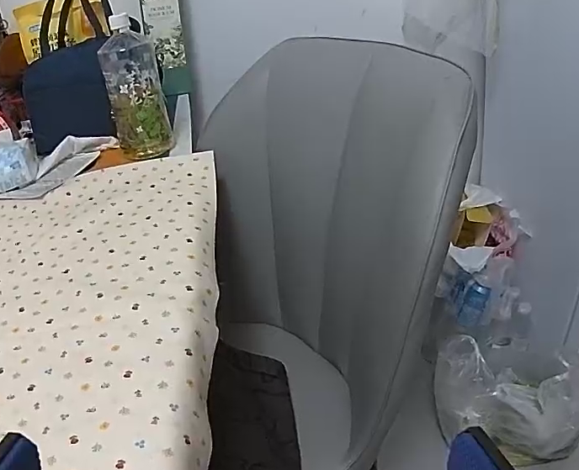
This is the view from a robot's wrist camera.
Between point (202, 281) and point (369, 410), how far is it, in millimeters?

269 mm

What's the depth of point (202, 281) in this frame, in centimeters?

51.8 cm

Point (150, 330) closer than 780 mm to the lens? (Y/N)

Y

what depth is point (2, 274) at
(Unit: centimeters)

54.2 cm

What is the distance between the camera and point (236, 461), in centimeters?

52.3 cm

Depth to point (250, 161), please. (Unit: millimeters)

789 mm

